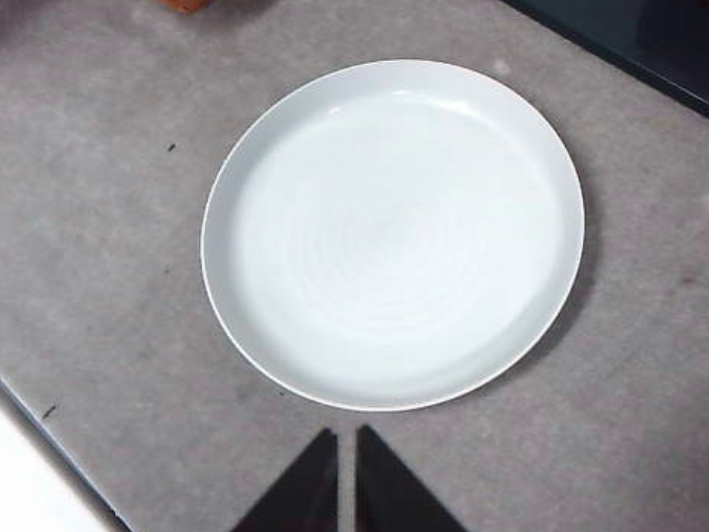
The plate measures 18.4 centimeters across.
The plate has a depth from the camera of 34.7 centimeters.
